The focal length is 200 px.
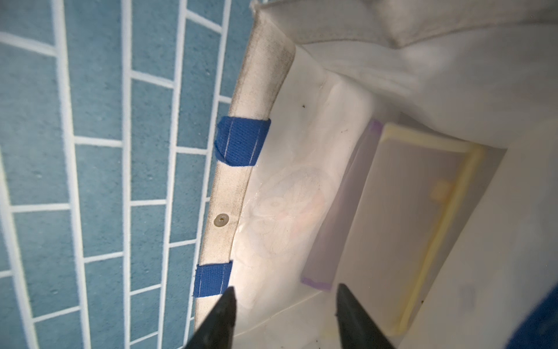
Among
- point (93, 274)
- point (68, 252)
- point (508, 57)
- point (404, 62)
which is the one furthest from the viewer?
point (93, 274)

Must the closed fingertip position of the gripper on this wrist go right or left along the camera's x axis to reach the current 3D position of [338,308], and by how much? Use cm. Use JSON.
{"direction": "right", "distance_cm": 2.4}

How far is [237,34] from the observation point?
0.707ft

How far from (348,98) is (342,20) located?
9.0cm

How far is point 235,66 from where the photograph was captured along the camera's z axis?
22.6 cm

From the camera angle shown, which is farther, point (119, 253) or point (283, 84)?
point (119, 253)

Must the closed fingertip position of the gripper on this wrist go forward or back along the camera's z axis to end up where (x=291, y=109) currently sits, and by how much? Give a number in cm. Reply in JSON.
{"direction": "forward", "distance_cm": 5.4}

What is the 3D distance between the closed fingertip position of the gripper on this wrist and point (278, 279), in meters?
0.178

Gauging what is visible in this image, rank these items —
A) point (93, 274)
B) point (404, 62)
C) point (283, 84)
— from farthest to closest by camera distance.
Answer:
point (93, 274)
point (283, 84)
point (404, 62)

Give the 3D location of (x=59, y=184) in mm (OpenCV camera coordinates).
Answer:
(-200, 4, 176)

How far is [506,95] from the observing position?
0.094 meters

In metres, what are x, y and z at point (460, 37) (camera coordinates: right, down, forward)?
(0.065, -0.048, 0.071)

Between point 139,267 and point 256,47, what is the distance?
275mm

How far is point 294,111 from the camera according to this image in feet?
0.500

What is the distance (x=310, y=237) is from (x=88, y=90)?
267 millimetres

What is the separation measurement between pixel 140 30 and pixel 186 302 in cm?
33.5

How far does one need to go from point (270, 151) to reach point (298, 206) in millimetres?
81

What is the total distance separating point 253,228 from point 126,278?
18.0 centimetres

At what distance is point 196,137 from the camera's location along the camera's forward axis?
23.0 cm

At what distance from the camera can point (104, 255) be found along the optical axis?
21.8 centimetres

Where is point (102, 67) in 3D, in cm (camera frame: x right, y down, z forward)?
(-15.2, -8.8, 16.6)

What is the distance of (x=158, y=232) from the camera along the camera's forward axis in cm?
24.4

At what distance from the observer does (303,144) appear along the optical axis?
178 millimetres

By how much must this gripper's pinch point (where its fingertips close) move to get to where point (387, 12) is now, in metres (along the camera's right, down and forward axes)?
(0.037, -0.106, -0.026)

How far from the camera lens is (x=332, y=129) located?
0.607 feet

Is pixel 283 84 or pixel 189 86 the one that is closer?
pixel 283 84

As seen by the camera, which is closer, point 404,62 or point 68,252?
point 404,62
